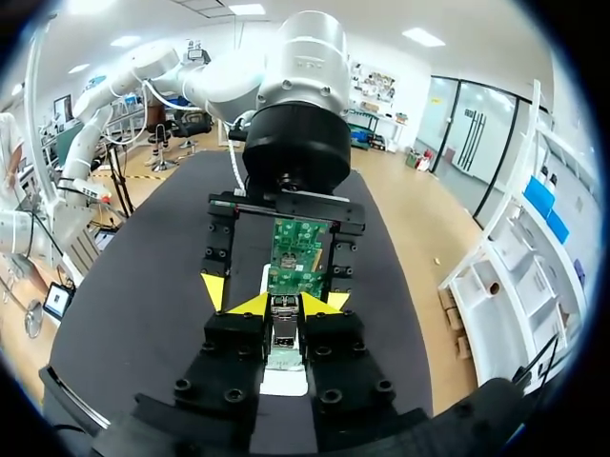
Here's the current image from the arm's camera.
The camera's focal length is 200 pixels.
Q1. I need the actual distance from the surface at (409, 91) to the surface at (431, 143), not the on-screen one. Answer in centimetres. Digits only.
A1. 122.4

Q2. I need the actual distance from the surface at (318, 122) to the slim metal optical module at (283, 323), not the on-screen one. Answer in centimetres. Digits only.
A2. 11.6

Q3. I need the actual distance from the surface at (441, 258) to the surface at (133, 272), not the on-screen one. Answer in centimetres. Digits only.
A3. 209.5

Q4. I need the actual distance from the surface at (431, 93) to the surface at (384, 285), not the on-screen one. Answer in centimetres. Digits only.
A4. 492.5

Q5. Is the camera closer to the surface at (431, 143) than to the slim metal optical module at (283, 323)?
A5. nope

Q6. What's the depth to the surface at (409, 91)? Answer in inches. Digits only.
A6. 121.6

